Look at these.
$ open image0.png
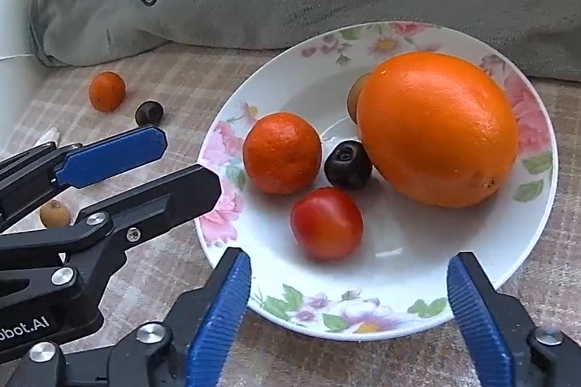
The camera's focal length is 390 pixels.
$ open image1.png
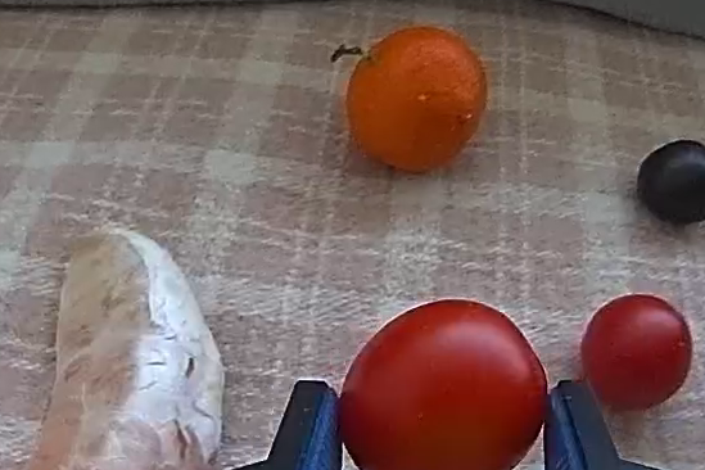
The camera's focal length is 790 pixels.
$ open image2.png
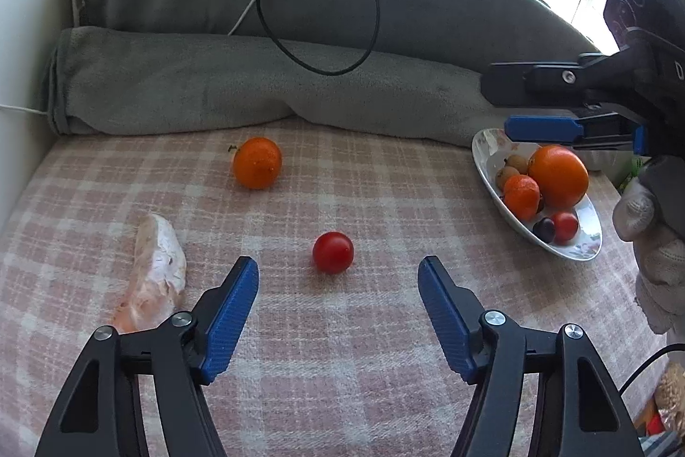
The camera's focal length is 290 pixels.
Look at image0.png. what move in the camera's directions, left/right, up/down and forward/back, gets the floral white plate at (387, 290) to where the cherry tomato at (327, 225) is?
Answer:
Left: 2.5 cm, then up: 2.6 cm, then forward: 1.2 cm
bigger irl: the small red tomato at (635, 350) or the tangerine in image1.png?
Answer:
The tangerine
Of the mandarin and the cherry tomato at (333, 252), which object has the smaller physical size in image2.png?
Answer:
The cherry tomato
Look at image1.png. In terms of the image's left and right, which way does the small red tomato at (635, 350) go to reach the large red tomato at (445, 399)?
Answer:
Left
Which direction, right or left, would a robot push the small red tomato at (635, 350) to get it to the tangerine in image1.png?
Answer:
Left
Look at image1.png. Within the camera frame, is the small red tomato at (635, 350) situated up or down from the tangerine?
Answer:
Down
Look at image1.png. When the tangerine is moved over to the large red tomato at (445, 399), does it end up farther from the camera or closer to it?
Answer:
Closer
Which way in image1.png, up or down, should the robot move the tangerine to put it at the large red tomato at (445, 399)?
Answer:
Down
